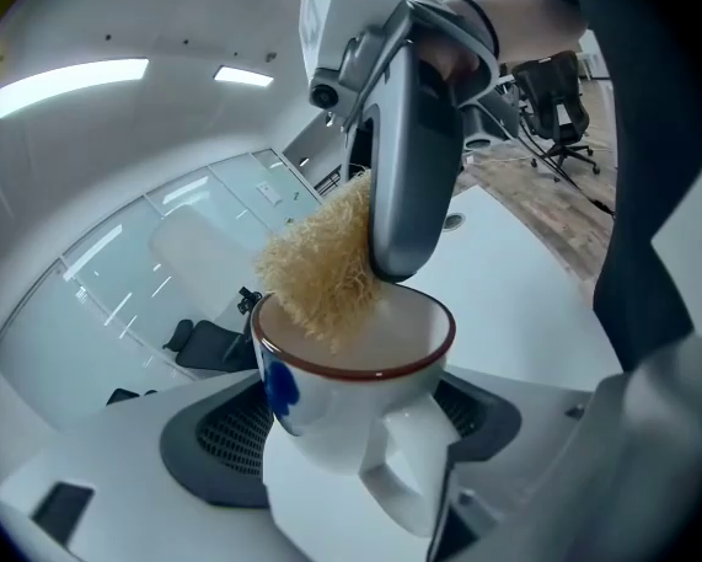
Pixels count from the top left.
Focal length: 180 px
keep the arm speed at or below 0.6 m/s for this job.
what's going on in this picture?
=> a tan, stringy block is at the mouth of a white mug with a brown rim and a blue design, on a white table in an office-like room.
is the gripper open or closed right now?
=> closed on something
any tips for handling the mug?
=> hold it steady by the handle or body and keep it upright so it doesn't tip or chip.
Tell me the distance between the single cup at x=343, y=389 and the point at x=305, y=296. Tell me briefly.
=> About 0.1 feet, straight-line.
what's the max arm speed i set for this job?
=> the max arm speed is 0.6 m/s.
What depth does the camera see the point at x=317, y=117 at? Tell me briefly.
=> The point at x=317, y=117 sits about 10.3 feet away.
